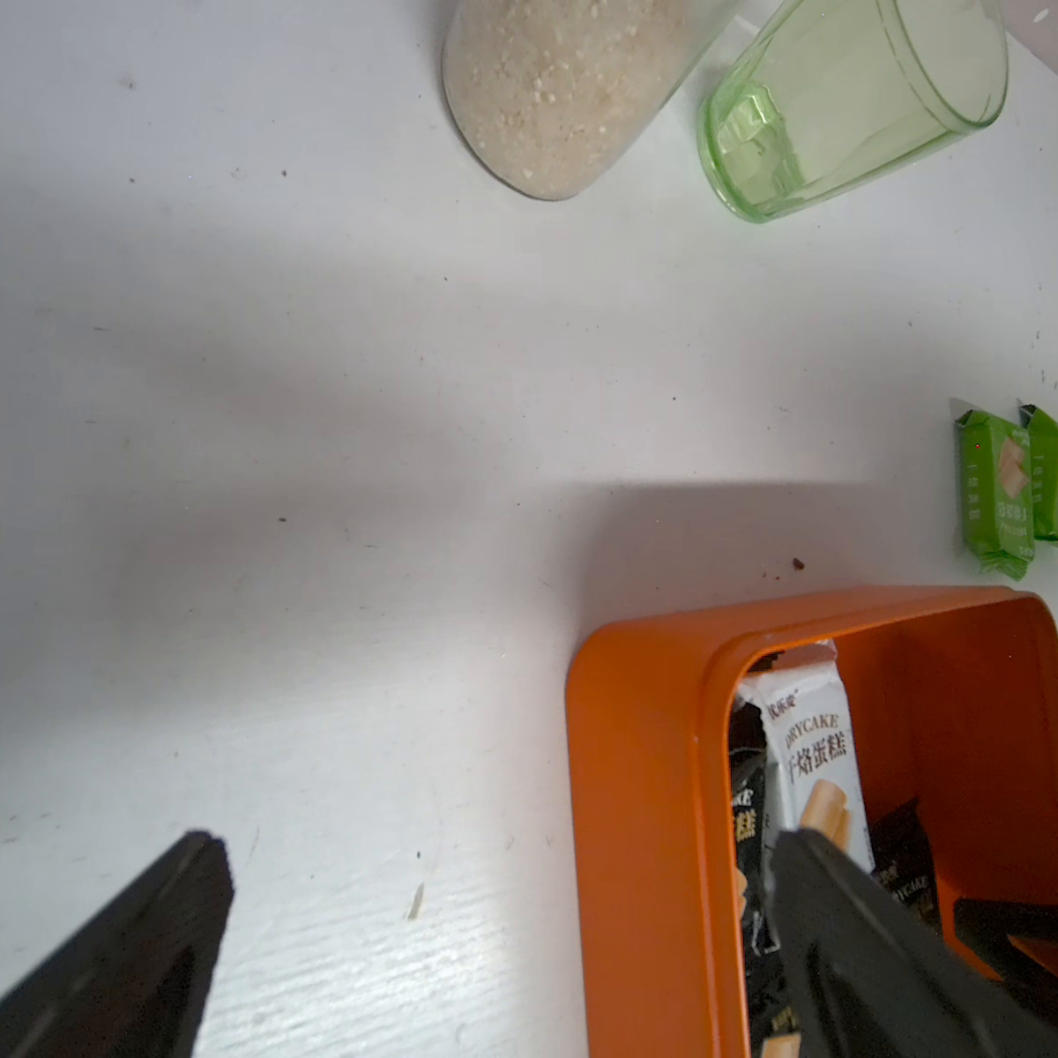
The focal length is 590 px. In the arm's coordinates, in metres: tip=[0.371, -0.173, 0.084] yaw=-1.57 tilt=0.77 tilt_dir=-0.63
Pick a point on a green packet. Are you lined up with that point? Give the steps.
Green packet: pixel (1057, 453)
Spot straight below the gripper: (371, 757)
Error right in the image ≈ 0.393 m
Error up in the image ≈ 0.114 m
Image right, in the arm's axes = (cos(yaw), sin(yaw)) = (cos(-1.57), sin(-1.57)) = (0.001, -1.000)
Image up, in the arm's axes = (-sin(yaw), cos(yaw)) = (1.000, 0.001)
Move = error right * image right + error up * image up = 0.393 * (0.001, -1.000) + 0.114 * (1.000, 0.001) = (0.114, -0.393) m
New position = tip + move = (0.371, -0.173) + (0.114, -0.393) = (0.485, -0.566) m
Length of the move = sqrt(0.114^2 + (-0.393)^2) = 0.409 m
Lined up (within 0.02 m)? 0.409 >= 0.02, so no
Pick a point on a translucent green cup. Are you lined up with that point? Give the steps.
Translucent green cup: pixel (858, 82)
Spot straight below the gripper: (371, 757)
Error right in the image ≈ 0.128 m
Error up in the image ≈ 0.185 m
Image right, in the arm's axes = (cos(yaw), sin(yaw)) = (cos(-1.57), sin(-1.57)) = (0.001, -1.000)
Image up, in the arm's axes = (-sin(yaw), cos(yaw)) = (1.000, 0.001)
Move = error right * image right + error up * image up = 0.128 * (0.001, -1.000) + 0.185 * (1.000, 0.001) = (0.185, -0.128) m
New position = tip + move = (0.371, -0.173) + (0.185, -0.128) = (0.556, -0.301) m
Length of the move = sqrt(0.185^2 + (-0.128)^2) = 0.225 m
Lined up (within 0.02 m)? 0.225 >= 0.02, so no
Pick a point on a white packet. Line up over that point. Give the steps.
White packet: pixel (799, 696)
Spot straight below the gripper: (371, 757)
Error right in the image ≈ 0.125 m
Error up in the image ≈ 0.009 m
Image right, in the arm's axes = (cos(yaw), sin(yaw)) = (cos(-1.57), sin(-1.57)) = (0.001, -1.000)
Image up, in the arm's axes = (-sin(yaw), cos(yaw)) = (1.000, 0.001)
Move = error right * image right + error up * image up = 0.125 * (0.001, -1.000) + 0.009 * (1.000, 0.001) = (0.009, -0.125) m
New position = tip + move = (0.371, -0.173) + (0.009, -0.125) = (0.380, -0.298) m
Length of the move = sqrt(0.009^2 + (-0.125)^2) = 0.125 m
Already lined up (within 0.02 m)? 0.125 >= 0.02, so no
